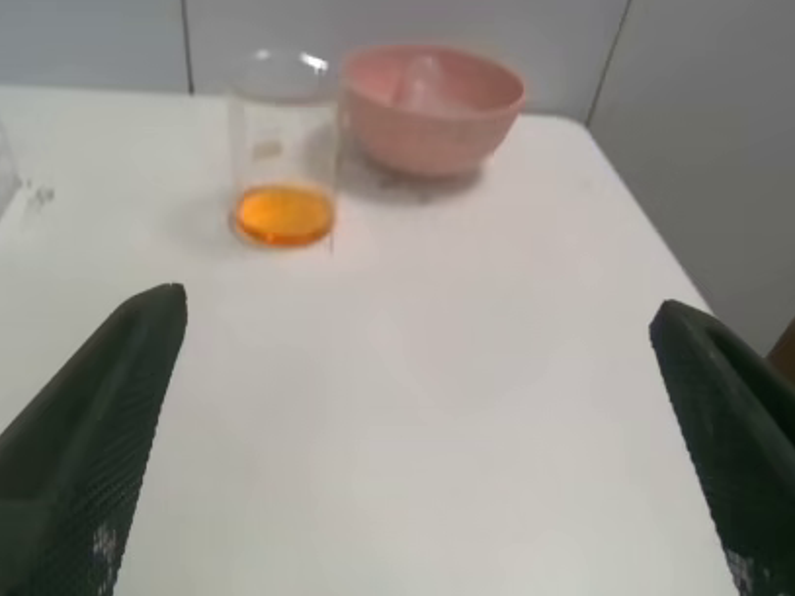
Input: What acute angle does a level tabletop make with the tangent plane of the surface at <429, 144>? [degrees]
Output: 72 deg.
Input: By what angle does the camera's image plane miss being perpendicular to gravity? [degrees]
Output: 51 deg.
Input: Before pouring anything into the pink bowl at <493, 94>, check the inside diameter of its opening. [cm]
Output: 13.7cm.
